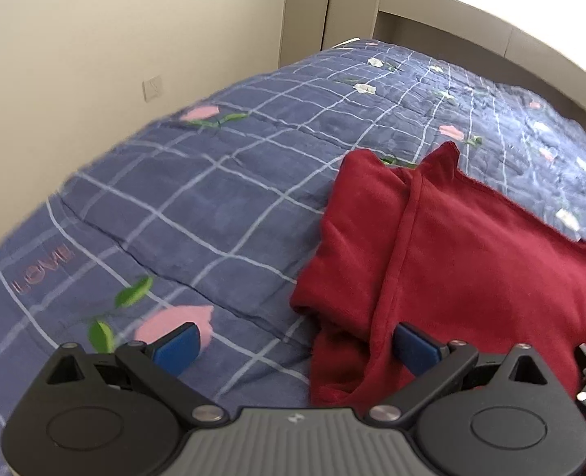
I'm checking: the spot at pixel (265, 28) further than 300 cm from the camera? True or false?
false
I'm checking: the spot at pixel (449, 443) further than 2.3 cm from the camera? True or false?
true
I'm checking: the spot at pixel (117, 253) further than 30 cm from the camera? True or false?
false
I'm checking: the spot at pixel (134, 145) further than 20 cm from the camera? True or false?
true
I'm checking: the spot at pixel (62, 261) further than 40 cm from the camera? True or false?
false
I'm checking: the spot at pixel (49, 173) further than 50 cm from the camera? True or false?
true
